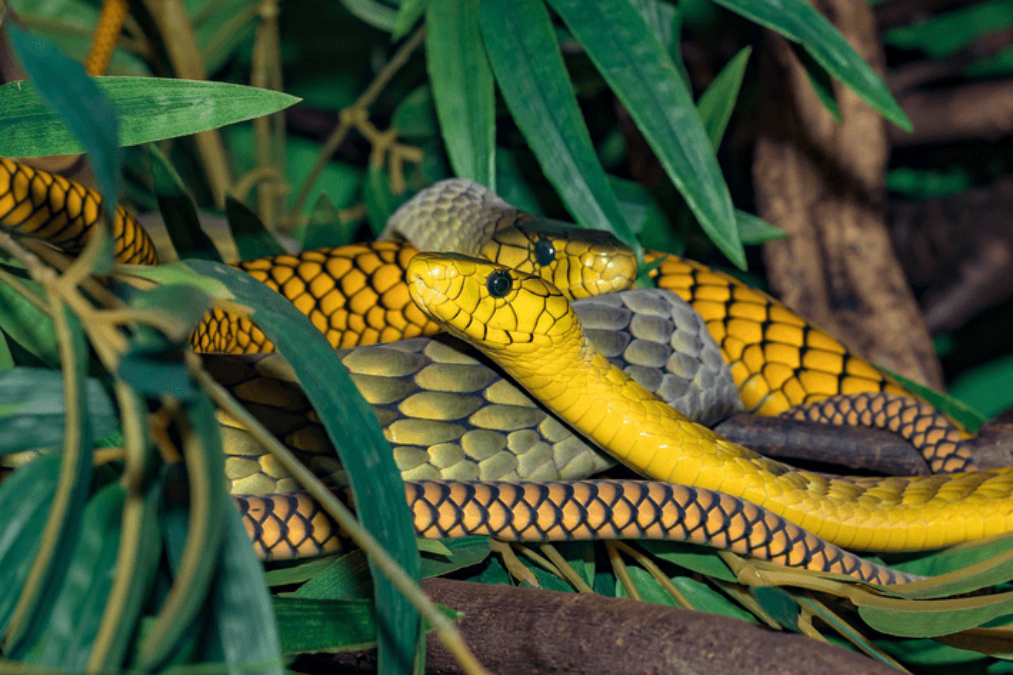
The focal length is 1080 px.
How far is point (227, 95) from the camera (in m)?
0.343
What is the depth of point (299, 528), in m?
0.338
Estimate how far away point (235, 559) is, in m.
0.264
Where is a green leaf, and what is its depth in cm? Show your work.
Location: (65, 107)
Endpoints: (7, 26), (119, 198)
Span in the image = √((119 − 7)² + (198 − 26)²) = 205 px
Real span ≈ 4.5 cm
Distance from the camera = focal length × real span / span in the image = 1080 × 4.5 / 205 = 23.7 cm
